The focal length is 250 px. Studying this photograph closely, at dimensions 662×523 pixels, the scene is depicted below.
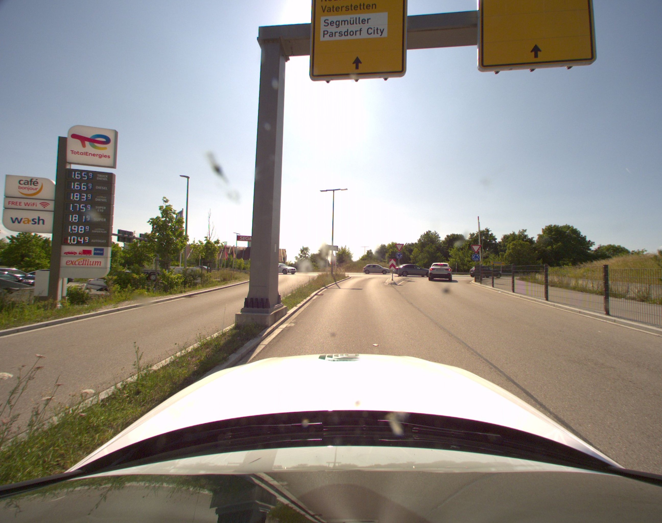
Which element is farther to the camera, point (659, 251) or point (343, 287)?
point (659, 251)

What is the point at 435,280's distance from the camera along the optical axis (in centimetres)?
2115

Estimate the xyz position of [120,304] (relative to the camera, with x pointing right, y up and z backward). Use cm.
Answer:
(-707, -142, -814)

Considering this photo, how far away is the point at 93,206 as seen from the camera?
28.8 feet

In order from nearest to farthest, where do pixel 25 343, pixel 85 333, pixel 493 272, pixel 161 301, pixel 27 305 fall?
1. pixel 25 343
2. pixel 85 333
3. pixel 27 305
4. pixel 161 301
5. pixel 493 272

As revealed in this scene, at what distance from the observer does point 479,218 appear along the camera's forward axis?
22.6 m

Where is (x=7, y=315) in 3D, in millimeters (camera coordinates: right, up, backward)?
(-7744, -1292, -5851)

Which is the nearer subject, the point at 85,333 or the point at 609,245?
the point at 85,333

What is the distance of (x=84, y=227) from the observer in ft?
28.5

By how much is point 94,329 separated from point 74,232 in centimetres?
567

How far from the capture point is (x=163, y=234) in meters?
14.3

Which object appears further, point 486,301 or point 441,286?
point 441,286

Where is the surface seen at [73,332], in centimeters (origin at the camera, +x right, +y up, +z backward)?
(-538, -147, -509)

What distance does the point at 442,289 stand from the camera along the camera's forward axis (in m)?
13.5

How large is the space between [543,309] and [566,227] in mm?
78310

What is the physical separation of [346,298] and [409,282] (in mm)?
10140

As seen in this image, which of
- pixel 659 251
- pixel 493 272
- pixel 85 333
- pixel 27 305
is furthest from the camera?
pixel 659 251

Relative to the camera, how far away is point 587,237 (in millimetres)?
61926

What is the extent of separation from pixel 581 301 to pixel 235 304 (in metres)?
12.9

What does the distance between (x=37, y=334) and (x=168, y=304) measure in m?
3.60

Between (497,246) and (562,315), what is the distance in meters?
76.6

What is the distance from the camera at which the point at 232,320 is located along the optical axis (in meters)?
6.39

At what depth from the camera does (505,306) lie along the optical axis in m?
8.14
